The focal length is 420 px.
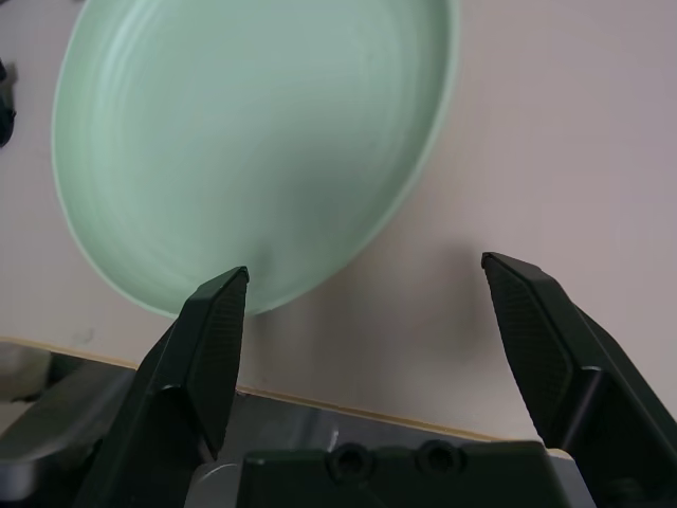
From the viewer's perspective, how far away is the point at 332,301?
0.174 m

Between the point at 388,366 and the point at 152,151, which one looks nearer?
the point at 388,366

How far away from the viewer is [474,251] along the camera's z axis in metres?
0.155

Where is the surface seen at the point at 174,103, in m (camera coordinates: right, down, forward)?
(-0.084, -0.080, 0.218)

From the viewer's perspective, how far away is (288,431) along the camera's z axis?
17.5cm

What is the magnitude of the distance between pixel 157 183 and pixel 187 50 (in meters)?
0.073

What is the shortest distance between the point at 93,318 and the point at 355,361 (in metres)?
0.150

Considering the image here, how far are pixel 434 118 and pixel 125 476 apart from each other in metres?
0.149

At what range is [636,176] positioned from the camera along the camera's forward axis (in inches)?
5.45

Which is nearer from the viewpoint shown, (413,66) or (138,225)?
(413,66)

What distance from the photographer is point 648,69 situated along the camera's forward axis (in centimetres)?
14.0

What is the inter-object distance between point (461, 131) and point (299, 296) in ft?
0.309

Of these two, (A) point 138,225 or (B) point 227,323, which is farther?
(A) point 138,225

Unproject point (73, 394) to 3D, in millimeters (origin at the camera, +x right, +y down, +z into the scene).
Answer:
(-266, 143, 420)

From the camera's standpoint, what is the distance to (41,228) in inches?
9.72

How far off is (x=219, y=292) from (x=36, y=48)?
10.64 inches

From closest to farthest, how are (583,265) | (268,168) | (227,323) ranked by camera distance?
(227,323)
(583,265)
(268,168)

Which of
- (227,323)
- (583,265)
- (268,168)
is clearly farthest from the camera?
(268,168)

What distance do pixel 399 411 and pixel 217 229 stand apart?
0.379ft

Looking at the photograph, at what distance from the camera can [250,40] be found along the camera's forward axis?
203mm

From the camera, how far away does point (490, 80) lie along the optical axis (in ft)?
0.523

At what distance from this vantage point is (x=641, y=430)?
2.64 inches

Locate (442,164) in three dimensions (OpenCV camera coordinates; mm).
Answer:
(43, -35, 163)
